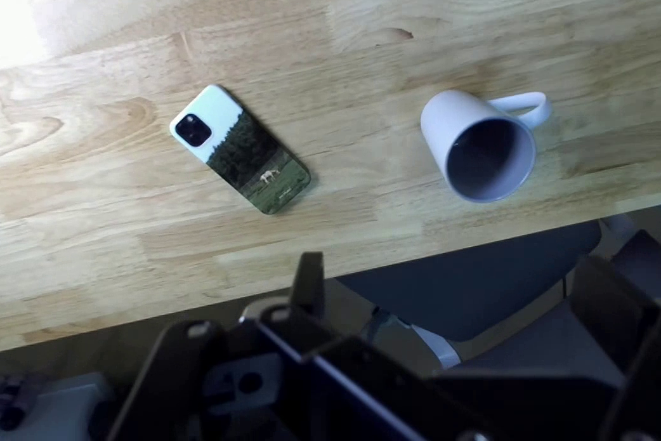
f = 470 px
quick one: does the mug move right or left to get to the phone? Return JSON.
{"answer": "left"}
If the fingers spread to 3 centimetres, is the phone narrow enough for them? Return JSON.
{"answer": false}
